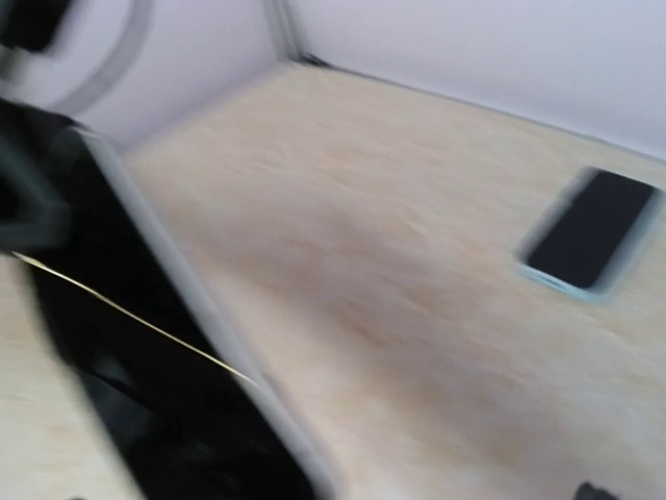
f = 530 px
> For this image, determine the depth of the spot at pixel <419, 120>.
620 millimeters
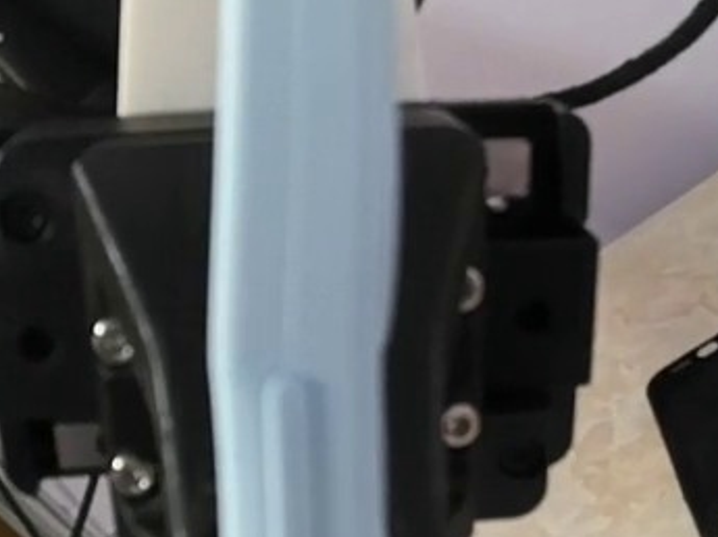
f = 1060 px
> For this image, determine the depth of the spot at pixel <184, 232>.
119 millimeters
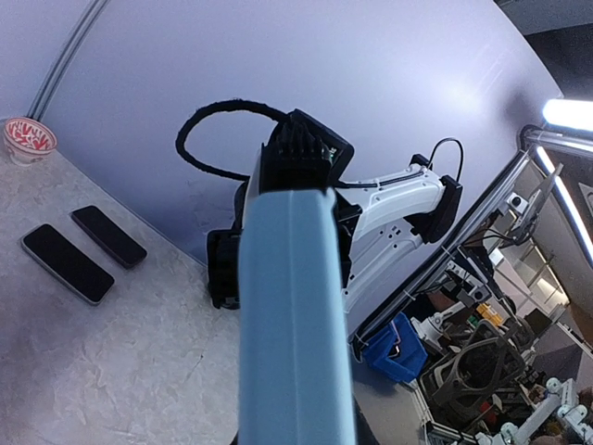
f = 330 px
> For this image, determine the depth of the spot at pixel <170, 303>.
504 millimeters
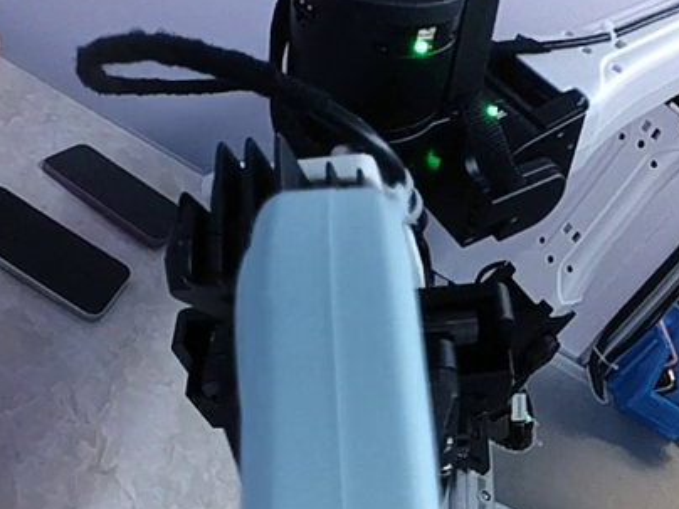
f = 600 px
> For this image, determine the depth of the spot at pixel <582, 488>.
561 millimeters
